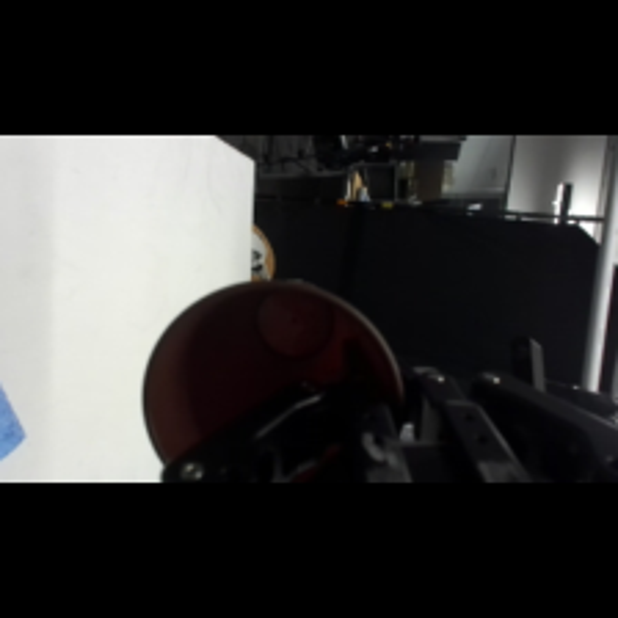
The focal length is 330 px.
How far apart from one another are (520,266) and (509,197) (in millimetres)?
1851

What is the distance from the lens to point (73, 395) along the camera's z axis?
1.304 ft

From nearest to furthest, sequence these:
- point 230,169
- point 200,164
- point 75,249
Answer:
point 75,249
point 200,164
point 230,169

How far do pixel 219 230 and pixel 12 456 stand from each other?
1.470ft

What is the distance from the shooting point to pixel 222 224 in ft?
2.13

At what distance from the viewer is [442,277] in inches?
52.39

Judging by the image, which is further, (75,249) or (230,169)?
(230,169)

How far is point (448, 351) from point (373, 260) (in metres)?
0.48

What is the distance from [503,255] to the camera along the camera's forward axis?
4.167 feet

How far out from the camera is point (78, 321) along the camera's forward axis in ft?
1.30

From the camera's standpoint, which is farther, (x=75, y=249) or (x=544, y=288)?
(x=544, y=288)

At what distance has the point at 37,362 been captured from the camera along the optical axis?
35.6 cm

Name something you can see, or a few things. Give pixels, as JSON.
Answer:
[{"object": "brown cup", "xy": [268, 373]}]

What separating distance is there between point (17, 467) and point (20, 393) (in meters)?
0.08

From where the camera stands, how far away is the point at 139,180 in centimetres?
45.8

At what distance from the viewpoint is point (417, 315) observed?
1.36 meters

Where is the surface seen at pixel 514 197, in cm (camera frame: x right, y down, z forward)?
(165.8, -94.4, 270.8)

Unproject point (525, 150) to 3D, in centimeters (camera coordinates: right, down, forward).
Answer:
(173.1, -131.4, 268.2)
